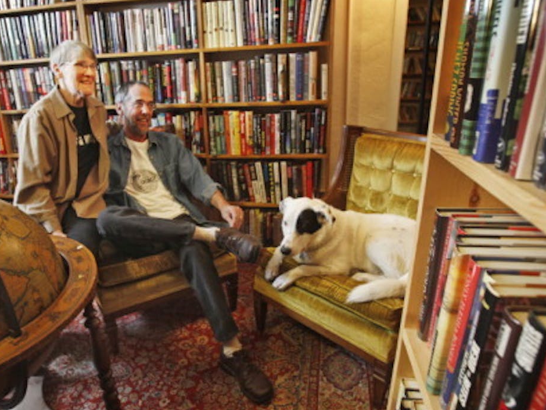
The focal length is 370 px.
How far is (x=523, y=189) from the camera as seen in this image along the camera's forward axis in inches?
19.5

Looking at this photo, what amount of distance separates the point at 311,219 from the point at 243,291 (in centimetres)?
100

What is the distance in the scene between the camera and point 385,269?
179 cm

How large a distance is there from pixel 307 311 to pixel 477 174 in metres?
1.32

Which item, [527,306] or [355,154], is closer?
[527,306]

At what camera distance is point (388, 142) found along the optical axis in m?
2.08

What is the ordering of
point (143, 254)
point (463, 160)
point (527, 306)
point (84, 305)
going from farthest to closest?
point (143, 254) → point (84, 305) → point (463, 160) → point (527, 306)

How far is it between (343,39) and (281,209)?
1.38m

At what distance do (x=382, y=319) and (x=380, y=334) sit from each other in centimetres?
8

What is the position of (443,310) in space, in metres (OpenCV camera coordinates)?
(0.31, 0.20, 0.74)

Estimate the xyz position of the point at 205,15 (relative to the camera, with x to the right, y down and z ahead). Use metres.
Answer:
(-0.49, -1.33, 2.55)

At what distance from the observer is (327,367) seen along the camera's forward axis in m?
1.88

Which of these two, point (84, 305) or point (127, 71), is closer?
point (84, 305)

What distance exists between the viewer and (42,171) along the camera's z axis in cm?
185

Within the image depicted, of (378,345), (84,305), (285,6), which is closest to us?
(84,305)

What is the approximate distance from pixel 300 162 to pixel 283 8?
106 centimetres

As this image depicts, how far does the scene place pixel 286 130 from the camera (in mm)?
2751

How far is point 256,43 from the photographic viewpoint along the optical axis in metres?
2.58

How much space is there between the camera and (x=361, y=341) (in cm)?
163

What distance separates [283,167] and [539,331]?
241cm

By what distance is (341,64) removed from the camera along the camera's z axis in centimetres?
263

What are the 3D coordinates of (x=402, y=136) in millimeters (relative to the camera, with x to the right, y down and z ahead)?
(651, -354, 2052)

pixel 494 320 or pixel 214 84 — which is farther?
pixel 214 84
